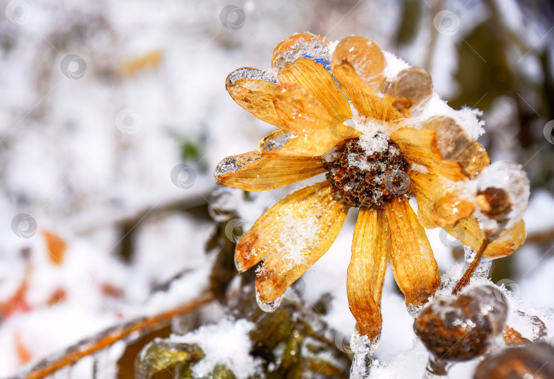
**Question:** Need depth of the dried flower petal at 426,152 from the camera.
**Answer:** approximately 0.09 metres

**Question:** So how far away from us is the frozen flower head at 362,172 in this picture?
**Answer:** approximately 0.10 metres

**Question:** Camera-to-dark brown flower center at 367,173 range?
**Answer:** approximately 0.10 metres

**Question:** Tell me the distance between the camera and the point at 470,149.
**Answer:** approximately 0.08 metres

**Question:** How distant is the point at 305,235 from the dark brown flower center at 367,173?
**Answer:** approximately 0.02 metres

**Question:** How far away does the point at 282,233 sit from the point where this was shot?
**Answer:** approximately 0.10 metres

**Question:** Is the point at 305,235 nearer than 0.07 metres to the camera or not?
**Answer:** no

